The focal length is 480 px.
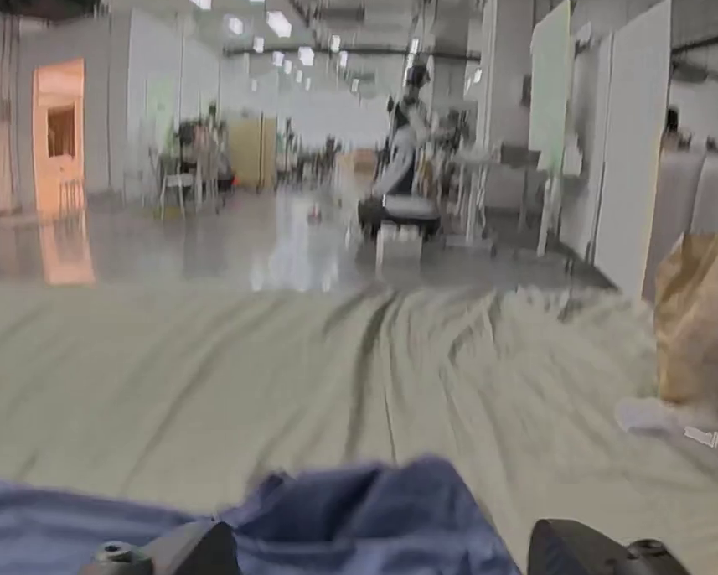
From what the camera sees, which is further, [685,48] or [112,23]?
[685,48]

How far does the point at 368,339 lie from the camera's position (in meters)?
0.73

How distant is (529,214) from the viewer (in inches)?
206.11

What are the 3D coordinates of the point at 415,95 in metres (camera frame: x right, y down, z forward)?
(0.467, -1.665, 3.893)

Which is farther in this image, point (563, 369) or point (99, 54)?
point (99, 54)

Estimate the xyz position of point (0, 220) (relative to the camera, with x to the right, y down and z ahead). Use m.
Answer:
(-5.137, -1.043, 5.574)

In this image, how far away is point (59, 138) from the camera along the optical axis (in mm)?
6241

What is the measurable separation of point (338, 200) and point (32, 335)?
553.0 cm

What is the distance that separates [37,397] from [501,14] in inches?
243.56

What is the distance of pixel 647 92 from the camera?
7.552ft

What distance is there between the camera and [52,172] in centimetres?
625.4

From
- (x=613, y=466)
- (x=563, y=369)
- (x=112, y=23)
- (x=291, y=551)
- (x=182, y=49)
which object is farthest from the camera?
(x=182, y=49)

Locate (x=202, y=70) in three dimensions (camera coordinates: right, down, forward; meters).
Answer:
(-2.523, -3.486, 6.930)

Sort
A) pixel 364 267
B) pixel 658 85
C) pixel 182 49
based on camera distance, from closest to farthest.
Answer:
pixel 658 85 → pixel 364 267 → pixel 182 49

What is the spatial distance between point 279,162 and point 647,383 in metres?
7.04

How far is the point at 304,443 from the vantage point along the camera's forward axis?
46.2cm

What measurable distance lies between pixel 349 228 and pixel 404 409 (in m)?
4.13

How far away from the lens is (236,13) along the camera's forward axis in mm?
6744

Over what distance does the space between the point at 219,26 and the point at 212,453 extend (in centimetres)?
798.5

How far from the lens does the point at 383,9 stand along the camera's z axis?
22.554ft

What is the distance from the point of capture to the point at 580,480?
0.40 m

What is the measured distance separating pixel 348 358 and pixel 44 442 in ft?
1.34

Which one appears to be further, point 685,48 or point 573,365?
point 685,48
